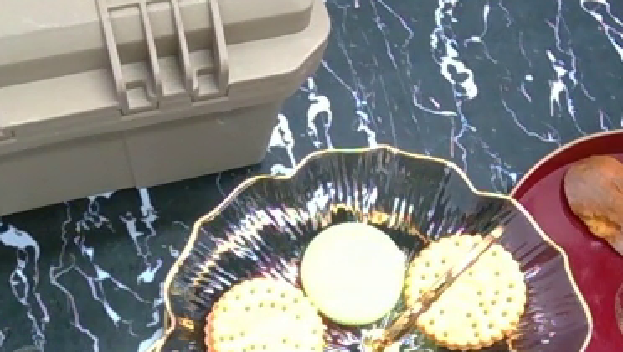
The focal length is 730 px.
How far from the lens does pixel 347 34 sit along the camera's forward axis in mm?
651

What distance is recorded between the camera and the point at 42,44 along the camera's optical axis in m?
0.364

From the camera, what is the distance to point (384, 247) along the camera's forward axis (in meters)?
0.308

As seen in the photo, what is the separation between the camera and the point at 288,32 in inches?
16.17

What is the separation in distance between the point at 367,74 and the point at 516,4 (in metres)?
0.162

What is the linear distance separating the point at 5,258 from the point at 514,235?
38.5 centimetres

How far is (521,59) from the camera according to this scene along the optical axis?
0.665 m

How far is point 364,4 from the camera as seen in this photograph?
2.190 ft

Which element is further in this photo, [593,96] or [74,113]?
[593,96]

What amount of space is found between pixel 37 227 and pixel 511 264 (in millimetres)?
378

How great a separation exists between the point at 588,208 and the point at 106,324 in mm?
391

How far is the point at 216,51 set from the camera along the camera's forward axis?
387mm

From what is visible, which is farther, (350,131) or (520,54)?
(520,54)

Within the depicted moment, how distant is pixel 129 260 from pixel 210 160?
9.7 cm

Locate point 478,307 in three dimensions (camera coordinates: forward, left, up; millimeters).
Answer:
(292, -67, -53)

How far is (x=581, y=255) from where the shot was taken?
23.23 inches

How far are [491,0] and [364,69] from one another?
143mm

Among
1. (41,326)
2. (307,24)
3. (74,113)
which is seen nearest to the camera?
(74,113)

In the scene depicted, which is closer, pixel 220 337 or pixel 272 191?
pixel 220 337

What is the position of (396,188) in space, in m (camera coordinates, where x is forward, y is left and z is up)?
(0.316, -0.036, -0.006)

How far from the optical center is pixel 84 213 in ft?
1.804

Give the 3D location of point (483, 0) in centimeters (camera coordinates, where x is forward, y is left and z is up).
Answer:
(68.6, -15.3, 15.5)

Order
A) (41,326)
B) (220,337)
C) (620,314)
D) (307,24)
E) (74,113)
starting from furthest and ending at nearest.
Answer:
1. (620,314)
2. (41,326)
3. (307,24)
4. (74,113)
5. (220,337)
